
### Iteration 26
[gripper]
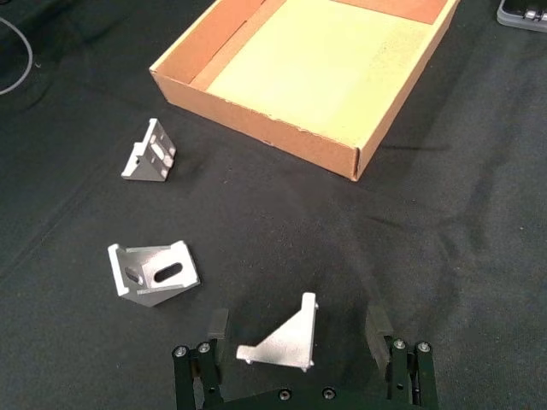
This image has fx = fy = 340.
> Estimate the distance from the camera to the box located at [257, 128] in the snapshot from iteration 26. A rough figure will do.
About 275 millimetres.
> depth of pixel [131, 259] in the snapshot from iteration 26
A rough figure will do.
I'd estimate 226 millimetres.

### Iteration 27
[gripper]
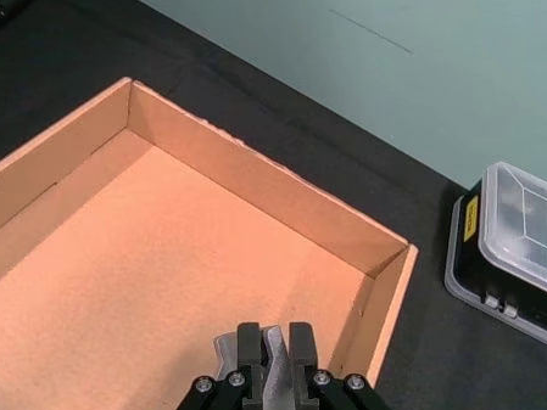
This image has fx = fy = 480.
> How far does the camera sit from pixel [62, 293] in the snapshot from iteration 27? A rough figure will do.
That's 231 millimetres.

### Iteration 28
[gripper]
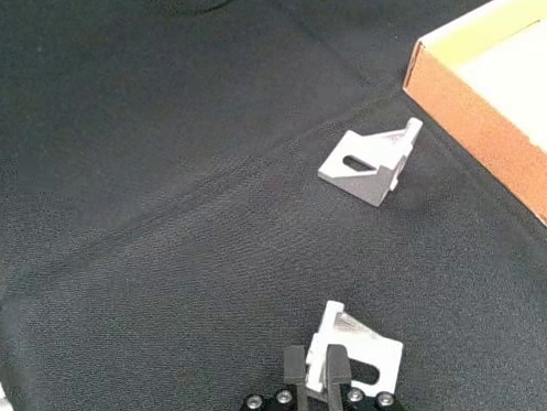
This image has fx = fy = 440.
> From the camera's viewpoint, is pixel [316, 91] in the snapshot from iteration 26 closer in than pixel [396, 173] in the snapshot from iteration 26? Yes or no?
No
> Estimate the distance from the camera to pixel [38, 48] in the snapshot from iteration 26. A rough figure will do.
Estimated at 395 millimetres.
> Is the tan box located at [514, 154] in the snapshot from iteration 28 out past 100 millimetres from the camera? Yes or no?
Yes
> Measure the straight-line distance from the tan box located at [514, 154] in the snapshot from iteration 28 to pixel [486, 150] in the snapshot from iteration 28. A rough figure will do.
approx 18 millimetres
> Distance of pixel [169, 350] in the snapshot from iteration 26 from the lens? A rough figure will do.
Looks like 220 millimetres.
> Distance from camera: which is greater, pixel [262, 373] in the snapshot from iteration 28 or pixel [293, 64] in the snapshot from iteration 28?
That's pixel [293, 64] in the snapshot from iteration 28.
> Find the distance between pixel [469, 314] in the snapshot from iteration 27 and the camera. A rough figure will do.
Somewhere near 314 millimetres.
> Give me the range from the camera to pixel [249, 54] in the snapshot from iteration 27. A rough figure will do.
Maybe 733 millimetres.
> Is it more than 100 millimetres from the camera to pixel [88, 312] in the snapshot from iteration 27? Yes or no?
Yes
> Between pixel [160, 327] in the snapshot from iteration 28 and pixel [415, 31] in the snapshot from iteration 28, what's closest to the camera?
Pixel [160, 327] in the snapshot from iteration 28 sits closer.
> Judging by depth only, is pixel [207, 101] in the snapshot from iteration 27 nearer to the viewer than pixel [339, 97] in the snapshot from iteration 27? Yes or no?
Yes
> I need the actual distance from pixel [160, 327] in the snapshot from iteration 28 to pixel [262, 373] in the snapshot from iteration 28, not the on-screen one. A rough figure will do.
My estimate is 53 millimetres.
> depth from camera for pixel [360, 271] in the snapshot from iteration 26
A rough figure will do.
Around 227 millimetres.
